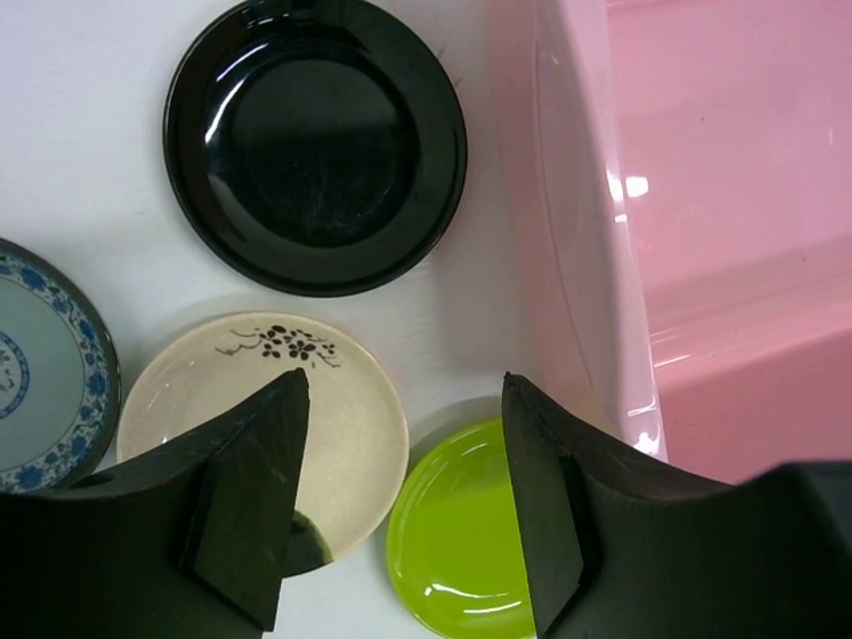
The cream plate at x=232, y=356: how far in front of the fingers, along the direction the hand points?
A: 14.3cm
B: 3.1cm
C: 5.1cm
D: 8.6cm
D
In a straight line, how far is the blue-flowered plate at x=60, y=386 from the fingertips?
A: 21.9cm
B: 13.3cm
A
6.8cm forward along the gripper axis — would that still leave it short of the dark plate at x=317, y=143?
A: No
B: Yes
B
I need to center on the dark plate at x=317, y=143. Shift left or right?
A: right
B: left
B
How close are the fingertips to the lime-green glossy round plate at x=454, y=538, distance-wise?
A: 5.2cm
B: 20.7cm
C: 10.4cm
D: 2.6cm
B
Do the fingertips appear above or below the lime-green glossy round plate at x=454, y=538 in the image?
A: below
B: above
B
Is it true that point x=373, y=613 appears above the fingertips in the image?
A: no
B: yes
A
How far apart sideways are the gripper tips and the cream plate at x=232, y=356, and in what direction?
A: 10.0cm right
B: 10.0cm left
B
